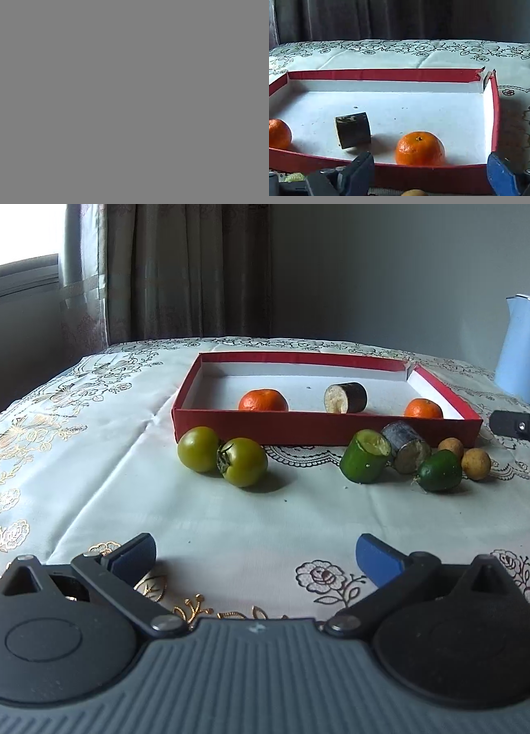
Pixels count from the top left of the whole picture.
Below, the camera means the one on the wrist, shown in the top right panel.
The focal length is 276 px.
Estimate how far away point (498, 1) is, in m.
1.158
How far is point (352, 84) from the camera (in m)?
0.394
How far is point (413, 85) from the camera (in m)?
0.382
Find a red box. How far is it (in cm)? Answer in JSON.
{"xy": [434, 174], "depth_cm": 20.6}
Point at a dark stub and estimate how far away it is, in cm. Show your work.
Location: (353, 130)
Edges: (350, 114), (356, 146)
Size in pixels = sqrt((356 - 350)**2 + (146 - 114)**2) = 33 px
Real size ~ 3.4 cm
Distance from the camera = focal length * real size / size in pixels = 276 * 3.4 / 33 = 28.4 cm
